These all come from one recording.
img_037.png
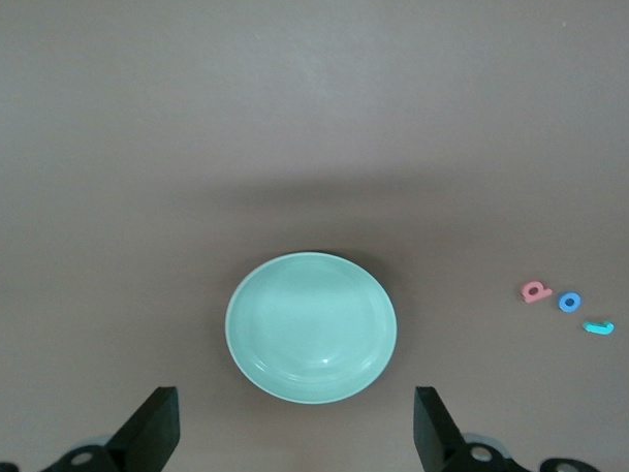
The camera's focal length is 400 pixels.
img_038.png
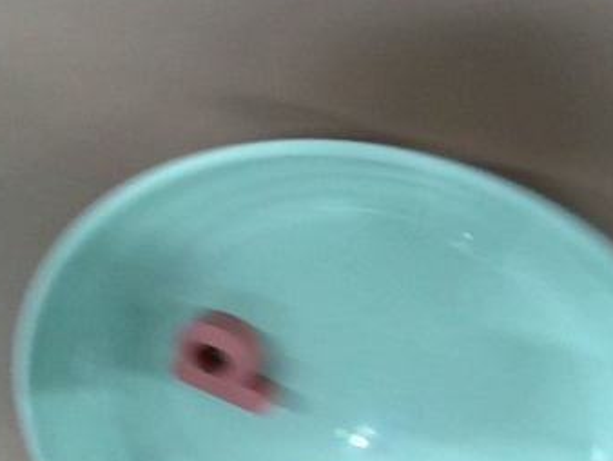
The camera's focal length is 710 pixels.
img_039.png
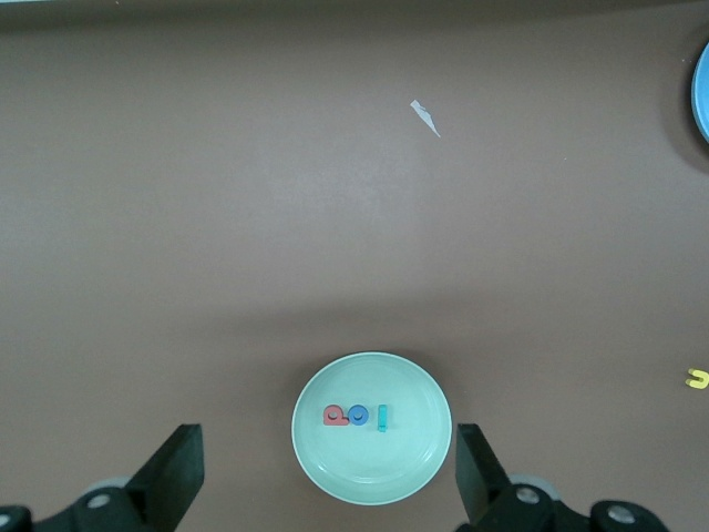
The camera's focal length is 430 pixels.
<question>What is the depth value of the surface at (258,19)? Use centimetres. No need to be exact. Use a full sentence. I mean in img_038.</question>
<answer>The z-distance from the camera to the surface at (258,19) is 17 centimetres.</answer>
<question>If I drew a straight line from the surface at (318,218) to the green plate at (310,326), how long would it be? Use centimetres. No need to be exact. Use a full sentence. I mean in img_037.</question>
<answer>The distance of the surface at (318,218) from the green plate at (310,326) is about 13 centimetres.</answer>
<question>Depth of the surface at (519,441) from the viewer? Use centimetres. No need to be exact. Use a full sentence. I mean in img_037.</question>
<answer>Measured from the camera, the surface at (519,441) is 53 centimetres away.</answer>
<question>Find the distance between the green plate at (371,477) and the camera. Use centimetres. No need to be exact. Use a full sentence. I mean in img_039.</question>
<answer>Looking through the camera, the green plate at (371,477) is about 55 centimetres away.</answer>
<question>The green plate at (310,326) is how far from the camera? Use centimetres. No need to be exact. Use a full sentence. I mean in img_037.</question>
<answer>Seen from the camera, the green plate at (310,326) lies at a depth of 49 centimetres.</answer>
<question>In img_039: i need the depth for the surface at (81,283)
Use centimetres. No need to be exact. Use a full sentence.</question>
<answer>Measured from the camera, the surface at (81,283) is 53 centimetres away.</answer>
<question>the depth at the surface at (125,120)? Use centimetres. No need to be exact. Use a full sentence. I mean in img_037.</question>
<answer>The camera is separated from the surface at (125,120) by 43 centimetres.</answer>
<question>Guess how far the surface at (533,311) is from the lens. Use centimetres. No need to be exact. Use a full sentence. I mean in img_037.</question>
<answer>Looking through the camera, the surface at (533,311) is about 48 centimetres away.</answer>
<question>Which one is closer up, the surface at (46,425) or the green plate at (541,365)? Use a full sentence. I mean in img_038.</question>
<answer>Comparing the surface at (46,425) and the green plate at (541,365), the smaller distance from the camera belongs to the green plate at (541,365).</answer>
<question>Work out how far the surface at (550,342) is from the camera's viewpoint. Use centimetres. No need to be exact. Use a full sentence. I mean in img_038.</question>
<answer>The surface at (550,342) appears at a camera distance of 18 centimetres.</answer>
